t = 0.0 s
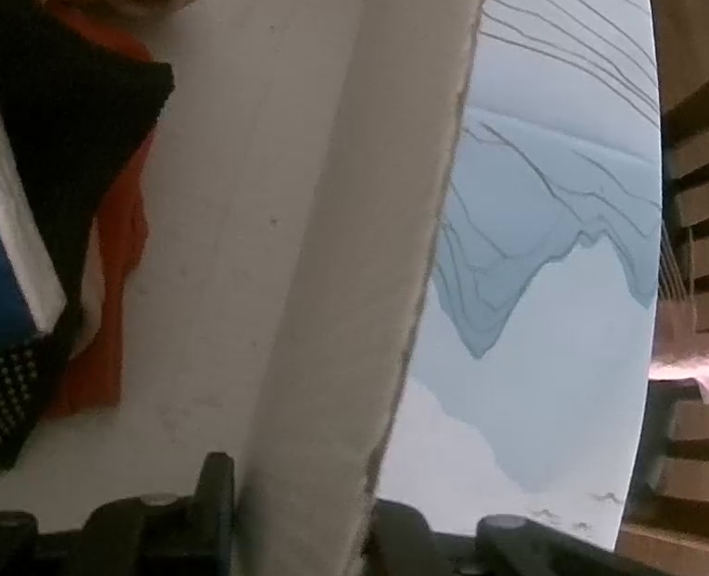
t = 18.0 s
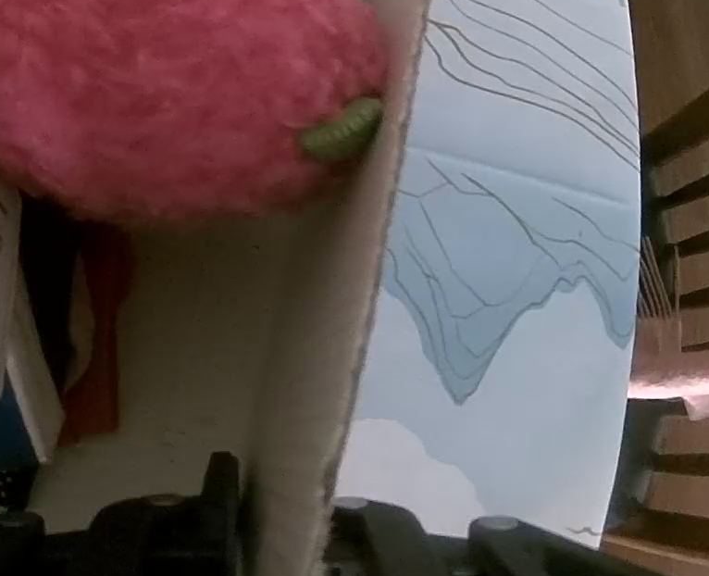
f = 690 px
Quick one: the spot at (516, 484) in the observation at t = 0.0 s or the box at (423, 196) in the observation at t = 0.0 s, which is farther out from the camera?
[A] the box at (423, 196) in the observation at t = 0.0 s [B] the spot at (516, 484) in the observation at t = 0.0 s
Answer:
B
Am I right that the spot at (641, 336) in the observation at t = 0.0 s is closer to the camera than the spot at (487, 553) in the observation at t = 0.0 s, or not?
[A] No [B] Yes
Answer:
A
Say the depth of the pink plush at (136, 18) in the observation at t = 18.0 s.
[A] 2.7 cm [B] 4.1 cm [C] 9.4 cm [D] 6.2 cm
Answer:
C
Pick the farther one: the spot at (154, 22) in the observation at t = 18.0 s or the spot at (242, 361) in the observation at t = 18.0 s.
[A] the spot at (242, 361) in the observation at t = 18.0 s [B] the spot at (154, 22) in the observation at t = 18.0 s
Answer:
A
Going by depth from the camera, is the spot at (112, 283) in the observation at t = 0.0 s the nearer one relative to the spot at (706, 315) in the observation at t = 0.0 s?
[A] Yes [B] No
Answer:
A
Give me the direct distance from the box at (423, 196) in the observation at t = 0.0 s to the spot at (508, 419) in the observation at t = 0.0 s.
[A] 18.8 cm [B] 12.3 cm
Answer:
B
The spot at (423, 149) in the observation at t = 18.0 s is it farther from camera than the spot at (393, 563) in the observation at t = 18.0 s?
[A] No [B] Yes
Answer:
B
